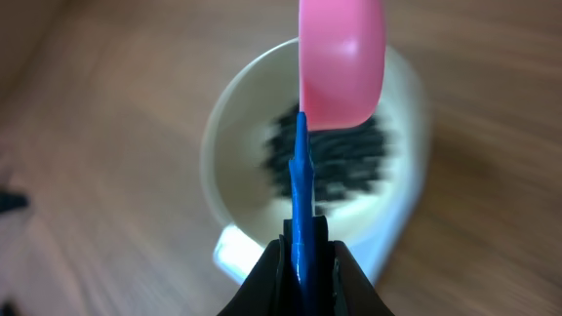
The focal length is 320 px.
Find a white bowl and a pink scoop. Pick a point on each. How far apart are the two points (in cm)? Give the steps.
White bowl: at (260, 93), depth ≈ 28.3 cm
Pink scoop: at (341, 14), depth ≈ 12.0 cm
Offset across the image ≈ 5.6 cm
Depth offset = 28.3 - 12.0 = 16.3 cm
Total distance = √(offset across the image² + depth offset²) = √(5.6² + 16.3²) = 17.2 cm
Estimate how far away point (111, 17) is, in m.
0.59
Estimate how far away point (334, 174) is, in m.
0.27
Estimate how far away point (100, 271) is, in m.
0.41
